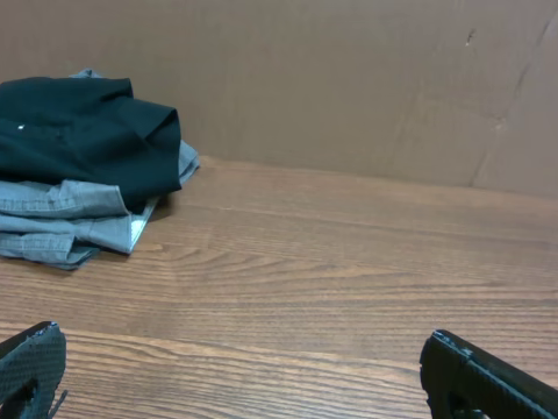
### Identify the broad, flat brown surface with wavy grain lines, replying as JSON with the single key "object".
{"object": "wood-grain tabletop"}

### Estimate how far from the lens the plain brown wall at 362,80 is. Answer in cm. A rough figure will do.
55 cm

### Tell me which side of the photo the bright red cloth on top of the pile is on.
The cloth on top of the pile is very dark rather than bright red, and it's on the left side.

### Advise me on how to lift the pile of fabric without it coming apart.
Support the pile from underneath and keep its layers together, since lifting only the top piece would leave the rest behind.

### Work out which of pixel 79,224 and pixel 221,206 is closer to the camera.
pixel 79,224

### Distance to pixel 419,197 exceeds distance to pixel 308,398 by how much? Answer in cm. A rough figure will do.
32 cm

